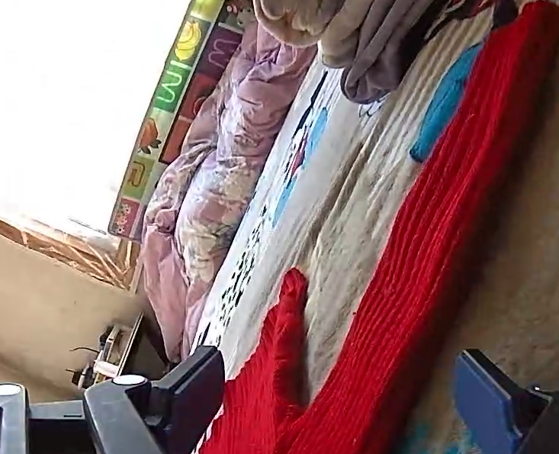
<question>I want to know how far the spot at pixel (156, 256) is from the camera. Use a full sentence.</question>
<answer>The estimated depth of the spot at pixel (156, 256) from the camera is 1.91 meters.</answer>
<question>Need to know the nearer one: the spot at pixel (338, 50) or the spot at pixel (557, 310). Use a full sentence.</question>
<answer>The spot at pixel (338, 50) and the spot at pixel (557, 310) differ in depth, and the closer of them is the spot at pixel (557, 310).</answer>
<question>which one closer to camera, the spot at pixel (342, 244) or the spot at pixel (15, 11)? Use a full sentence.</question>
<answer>Between the spot at pixel (342, 244) and the spot at pixel (15, 11), the lens is nearest to the spot at pixel (342, 244).</answer>
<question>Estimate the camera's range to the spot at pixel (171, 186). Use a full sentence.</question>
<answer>Relative to the camera, the spot at pixel (171, 186) sits at a depth of 1.86 meters.</answer>
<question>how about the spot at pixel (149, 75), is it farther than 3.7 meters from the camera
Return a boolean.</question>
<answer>False</answer>
